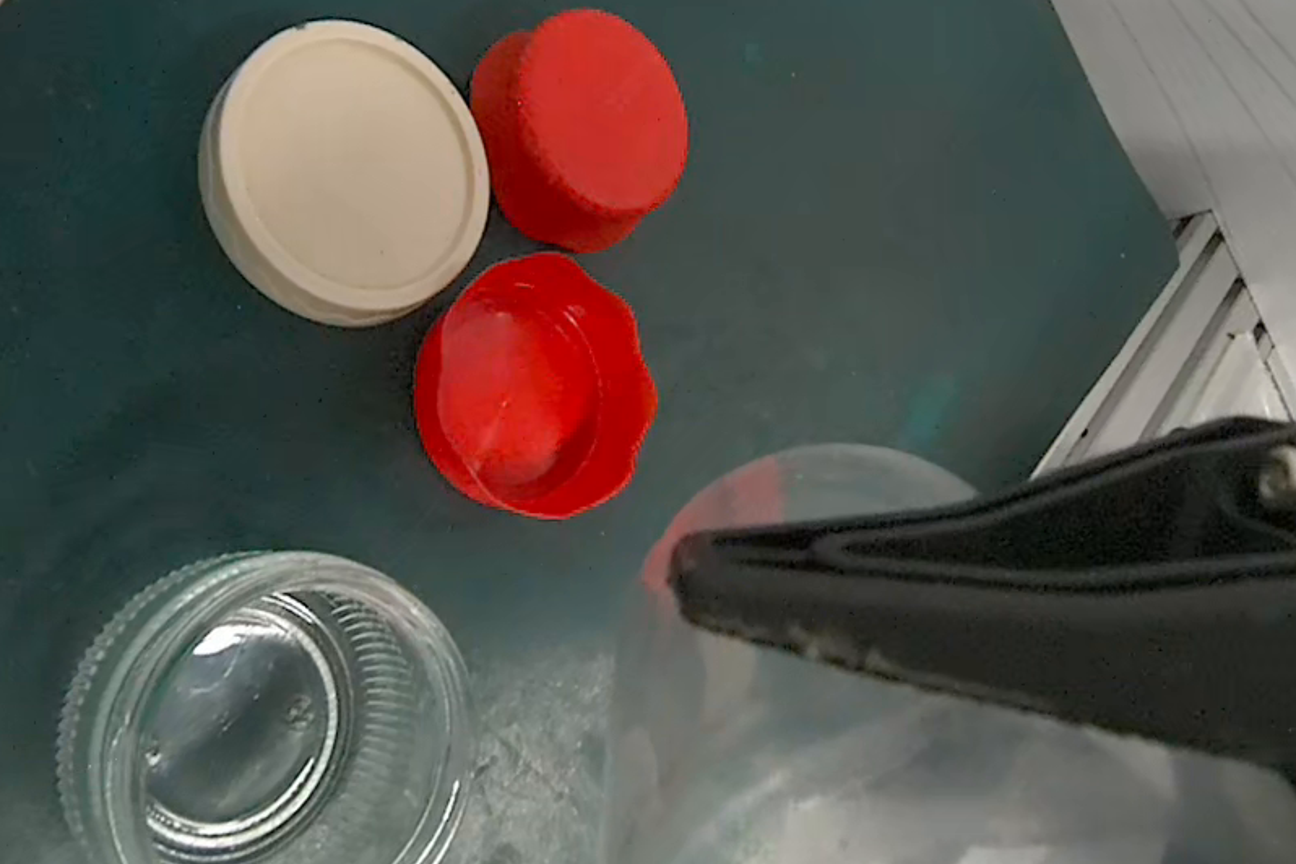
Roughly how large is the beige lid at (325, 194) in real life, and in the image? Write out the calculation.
Physical size ≈ 8.0 cm
Edges: (244, 276), (444, 77)
Apparent size = sqrt((444 - 244)^2 + (276 - 77)^2) = 282 px
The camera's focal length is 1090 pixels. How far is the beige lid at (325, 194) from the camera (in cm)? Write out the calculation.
Depth = focal length * physical size / apparent size = 1090 * 8.0 / 282 = 30.9 cm
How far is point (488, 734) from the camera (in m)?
0.322
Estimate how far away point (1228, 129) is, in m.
0.595
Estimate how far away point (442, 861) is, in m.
0.309
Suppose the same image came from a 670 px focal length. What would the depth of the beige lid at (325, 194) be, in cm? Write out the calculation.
Depth = focal length * physical size / apparent size = 670 * 8.0 / 282 = 19.0 cm
